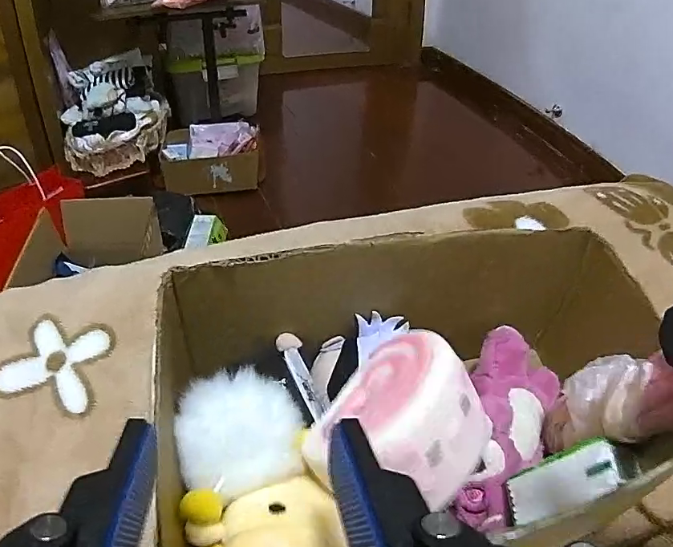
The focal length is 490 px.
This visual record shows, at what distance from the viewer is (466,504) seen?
21.8 centimetres

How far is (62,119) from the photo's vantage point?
1.056 m

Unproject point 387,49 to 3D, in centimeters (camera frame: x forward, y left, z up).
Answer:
(202.0, -25.3, 97.9)

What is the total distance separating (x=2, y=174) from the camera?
42.21 inches

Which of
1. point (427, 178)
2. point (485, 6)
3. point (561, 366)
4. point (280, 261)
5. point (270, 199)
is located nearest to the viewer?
point (280, 261)

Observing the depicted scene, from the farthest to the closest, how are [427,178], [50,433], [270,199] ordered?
1. [427,178]
2. [270,199]
3. [50,433]

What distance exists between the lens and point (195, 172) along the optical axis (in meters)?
1.139

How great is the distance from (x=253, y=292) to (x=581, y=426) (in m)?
0.176

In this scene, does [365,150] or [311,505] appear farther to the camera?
[365,150]

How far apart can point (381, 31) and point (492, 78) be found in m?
0.516

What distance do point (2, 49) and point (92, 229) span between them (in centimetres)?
65.2

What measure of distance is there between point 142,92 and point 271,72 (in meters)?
0.831

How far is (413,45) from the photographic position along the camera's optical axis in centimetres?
205.6

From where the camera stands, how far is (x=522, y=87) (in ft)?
5.495

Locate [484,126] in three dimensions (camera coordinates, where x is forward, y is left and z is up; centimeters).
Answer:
(176.7, -57.2, 55.3)

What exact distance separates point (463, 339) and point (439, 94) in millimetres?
1861

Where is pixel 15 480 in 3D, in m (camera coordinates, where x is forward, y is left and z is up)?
(0.231, 0.188, -0.124)

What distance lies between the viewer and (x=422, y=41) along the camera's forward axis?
2103mm

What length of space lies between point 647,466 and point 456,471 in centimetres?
9.8

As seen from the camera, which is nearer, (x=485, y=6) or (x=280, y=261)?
(x=280, y=261)

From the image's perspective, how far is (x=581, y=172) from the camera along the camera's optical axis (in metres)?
1.510

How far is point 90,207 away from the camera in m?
0.730
